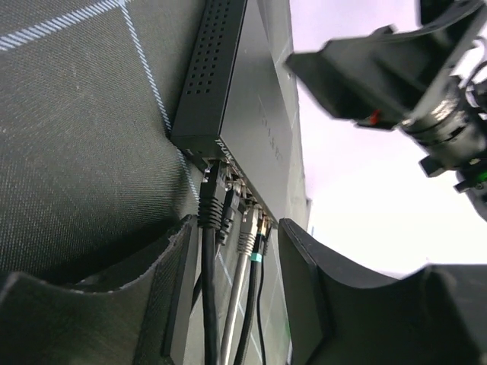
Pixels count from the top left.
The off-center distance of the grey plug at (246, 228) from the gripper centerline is 0.6 cm to the right.
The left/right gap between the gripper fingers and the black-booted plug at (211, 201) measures 1.2 cm to the left.
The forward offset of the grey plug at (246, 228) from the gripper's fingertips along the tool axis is 2.8 cm.
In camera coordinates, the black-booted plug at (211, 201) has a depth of 14.5 cm.
